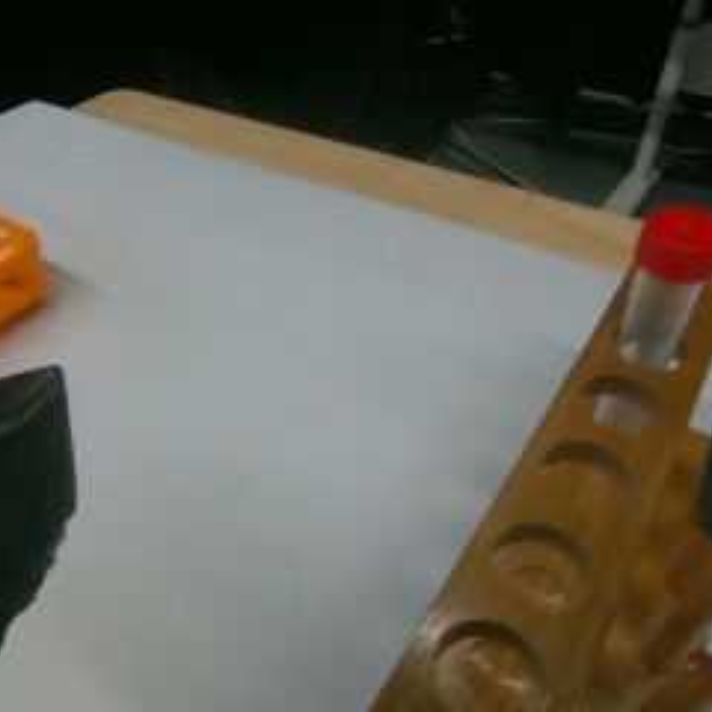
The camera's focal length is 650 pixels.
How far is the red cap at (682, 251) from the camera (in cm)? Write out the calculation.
Real size: about 1.9 cm
Endpoints: (682, 209), (682, 280)
Size in pixels = 280 - 209 = 71 px
Distance = focal length * real size / size in pixels = 650 * 1.9 / 71 = 17.4 cm
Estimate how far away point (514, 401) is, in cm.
29.8
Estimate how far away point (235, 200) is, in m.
0.443
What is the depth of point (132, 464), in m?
0.283
